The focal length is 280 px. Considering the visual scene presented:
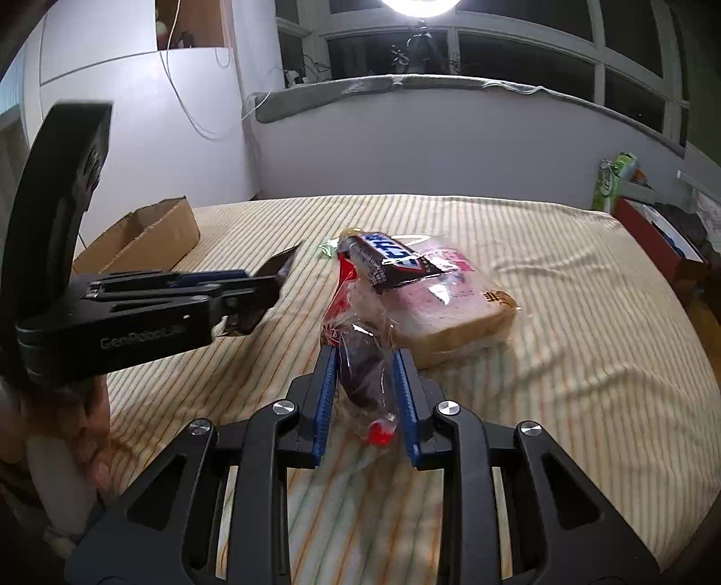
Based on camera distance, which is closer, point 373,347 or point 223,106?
point 373,347

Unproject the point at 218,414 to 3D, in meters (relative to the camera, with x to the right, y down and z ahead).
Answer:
(-0.085, 0.077, 0.136)

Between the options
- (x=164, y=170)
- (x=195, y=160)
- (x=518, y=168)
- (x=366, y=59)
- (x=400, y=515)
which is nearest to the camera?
(x=400, y=515)

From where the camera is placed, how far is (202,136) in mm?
538

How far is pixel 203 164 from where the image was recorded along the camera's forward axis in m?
0.566

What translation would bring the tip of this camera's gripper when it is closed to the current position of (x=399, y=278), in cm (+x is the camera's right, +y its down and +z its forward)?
(1.8, -4.0, 0.7)

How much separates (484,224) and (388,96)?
0.525 m

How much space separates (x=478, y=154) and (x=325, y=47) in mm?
1088

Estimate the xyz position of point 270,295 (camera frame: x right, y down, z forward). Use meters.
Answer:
(-0.051, 0.006, 0.150)

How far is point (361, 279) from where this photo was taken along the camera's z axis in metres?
0.142

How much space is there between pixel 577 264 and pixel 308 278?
0.252 metres

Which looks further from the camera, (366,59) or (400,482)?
(366,59)

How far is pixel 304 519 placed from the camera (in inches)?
3.58

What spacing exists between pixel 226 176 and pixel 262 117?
20.9 centimetres

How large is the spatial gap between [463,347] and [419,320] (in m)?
0.033

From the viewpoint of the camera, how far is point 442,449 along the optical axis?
0.063m

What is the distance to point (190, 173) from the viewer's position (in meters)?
0.532

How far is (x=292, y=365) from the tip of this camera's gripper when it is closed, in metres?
0.057

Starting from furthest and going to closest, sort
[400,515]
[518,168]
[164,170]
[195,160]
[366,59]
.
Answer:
[366,59] → [518,168] → [195,160] → [164,170] → [400,515]

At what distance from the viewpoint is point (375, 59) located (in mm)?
1057

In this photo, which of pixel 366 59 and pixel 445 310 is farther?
pixel 366 59

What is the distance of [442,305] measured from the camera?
0.440 ft

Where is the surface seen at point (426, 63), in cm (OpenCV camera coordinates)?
(31.7, -107.3, 100.2)

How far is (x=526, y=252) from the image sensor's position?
0.747 feet

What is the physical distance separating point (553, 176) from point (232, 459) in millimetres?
872

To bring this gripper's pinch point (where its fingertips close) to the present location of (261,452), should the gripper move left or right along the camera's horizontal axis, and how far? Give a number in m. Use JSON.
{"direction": "left", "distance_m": 0.026}

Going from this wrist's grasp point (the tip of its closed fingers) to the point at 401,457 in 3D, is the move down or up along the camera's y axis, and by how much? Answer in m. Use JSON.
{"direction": "down", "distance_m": 0.046}
